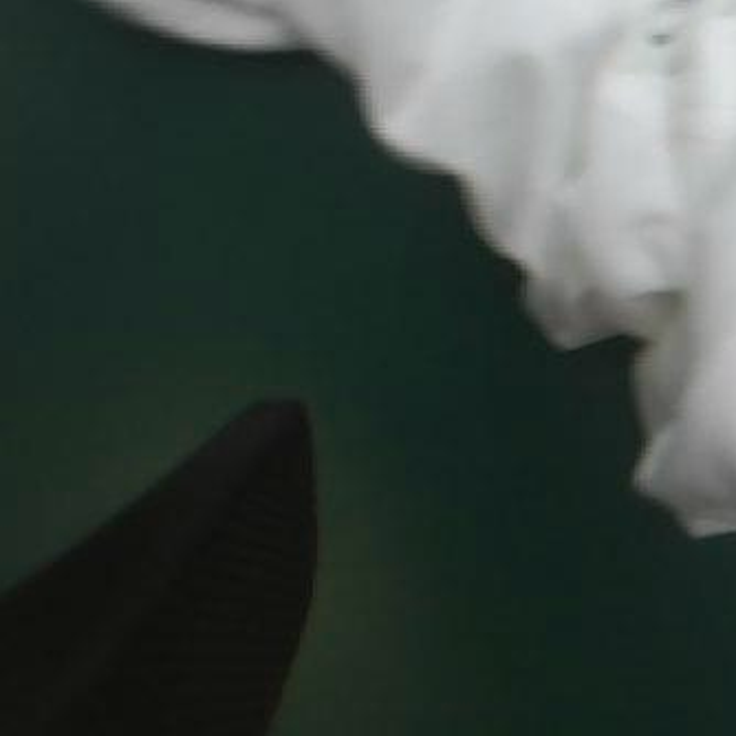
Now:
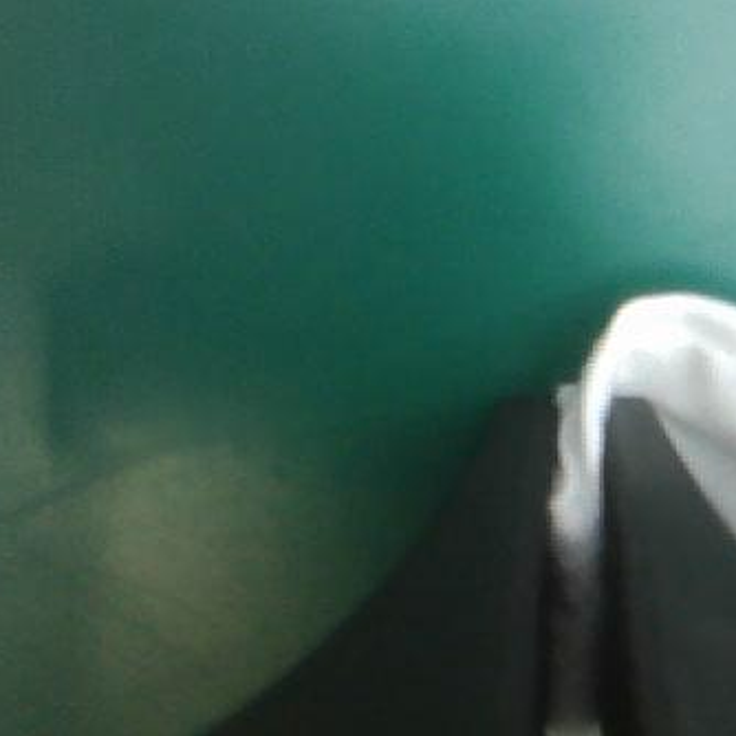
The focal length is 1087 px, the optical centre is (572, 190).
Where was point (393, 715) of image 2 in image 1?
on the gripper
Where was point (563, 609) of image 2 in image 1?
on the gripper
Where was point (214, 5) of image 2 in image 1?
out of view
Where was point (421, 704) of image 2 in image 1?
on the gripper
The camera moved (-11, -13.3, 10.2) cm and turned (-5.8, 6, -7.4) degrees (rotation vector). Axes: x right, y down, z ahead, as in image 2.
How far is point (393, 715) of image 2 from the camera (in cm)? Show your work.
In image 1: it moves with the camera, so can't triangulate
Estimated depth ≈ 6.4 cm
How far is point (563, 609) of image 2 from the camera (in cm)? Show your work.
In image 1: it moves with the camera, so can't triangulate
Estimated depth ≈ 10.2 cm
